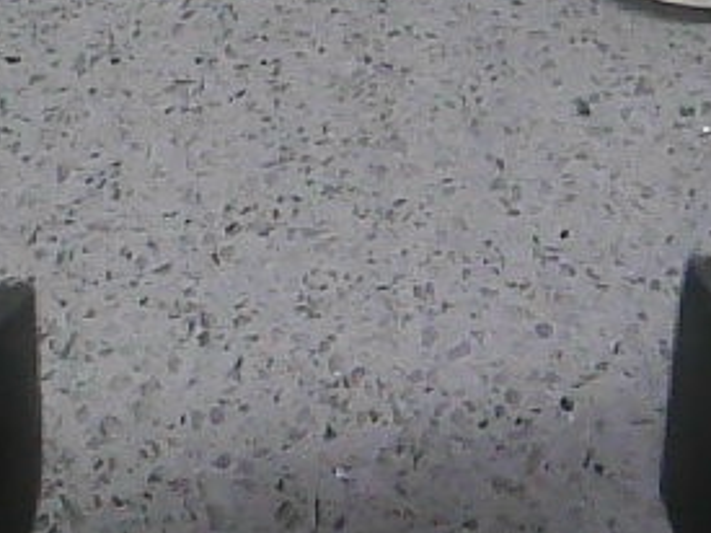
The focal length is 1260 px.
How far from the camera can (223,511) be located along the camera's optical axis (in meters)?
0.218

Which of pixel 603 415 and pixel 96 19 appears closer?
pixel 603 415

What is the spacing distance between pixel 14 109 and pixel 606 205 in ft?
0.385

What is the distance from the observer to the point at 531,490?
0.219 meters

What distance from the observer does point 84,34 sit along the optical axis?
25.8 cm

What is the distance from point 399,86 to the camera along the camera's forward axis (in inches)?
9.93

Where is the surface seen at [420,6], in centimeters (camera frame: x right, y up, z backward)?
(1.4, 5.4, -26.0)

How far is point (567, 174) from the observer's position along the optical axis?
0.244 metres

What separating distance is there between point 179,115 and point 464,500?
0.091m

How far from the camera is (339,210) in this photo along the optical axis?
24.1cm

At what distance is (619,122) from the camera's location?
248 mm

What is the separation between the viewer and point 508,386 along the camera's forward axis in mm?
226

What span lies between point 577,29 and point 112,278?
0.347ft

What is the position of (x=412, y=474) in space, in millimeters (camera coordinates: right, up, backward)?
(9, -34, -220)

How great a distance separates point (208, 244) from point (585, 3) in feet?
0.307

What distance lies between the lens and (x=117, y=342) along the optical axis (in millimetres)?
230

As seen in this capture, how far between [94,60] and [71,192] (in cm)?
3.0

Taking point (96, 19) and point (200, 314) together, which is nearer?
point (200, 314)

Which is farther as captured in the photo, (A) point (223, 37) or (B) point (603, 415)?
(A) point (223, 37)

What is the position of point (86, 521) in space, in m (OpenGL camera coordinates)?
(-0.044, -0.041, -0.217)

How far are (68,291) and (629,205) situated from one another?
0.345ft
